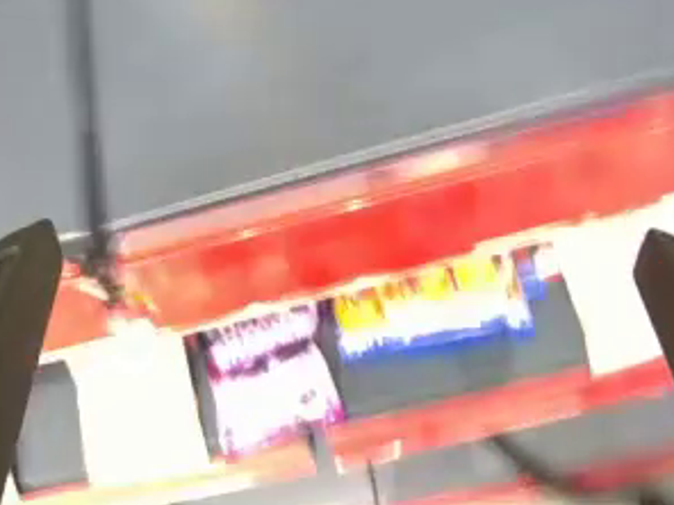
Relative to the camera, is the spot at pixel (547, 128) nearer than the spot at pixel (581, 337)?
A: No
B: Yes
B
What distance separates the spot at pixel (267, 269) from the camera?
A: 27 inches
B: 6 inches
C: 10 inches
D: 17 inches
C
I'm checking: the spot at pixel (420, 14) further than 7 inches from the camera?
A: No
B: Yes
B
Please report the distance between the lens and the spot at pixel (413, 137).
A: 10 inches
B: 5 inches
A
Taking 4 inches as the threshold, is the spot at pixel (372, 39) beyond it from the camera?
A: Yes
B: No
A
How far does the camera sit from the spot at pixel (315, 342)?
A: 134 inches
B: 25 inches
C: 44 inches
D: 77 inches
B
